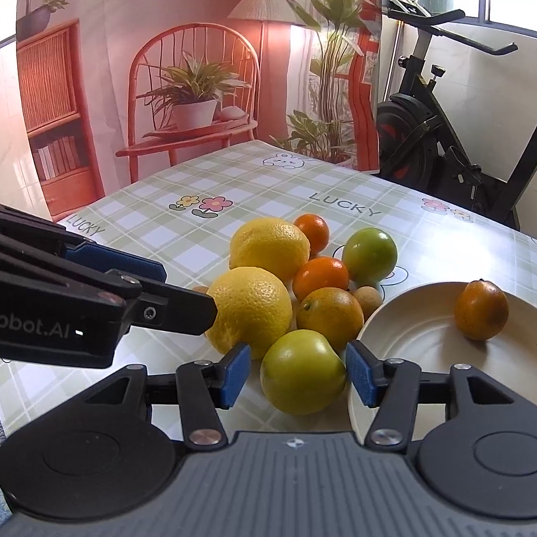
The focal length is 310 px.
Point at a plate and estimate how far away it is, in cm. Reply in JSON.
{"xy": [442, 351], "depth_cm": 19.7}
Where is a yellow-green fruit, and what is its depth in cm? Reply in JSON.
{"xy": [302, 372], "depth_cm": 14.5}
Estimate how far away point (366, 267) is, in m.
0.237
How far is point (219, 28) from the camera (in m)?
0.652
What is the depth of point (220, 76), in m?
0.754
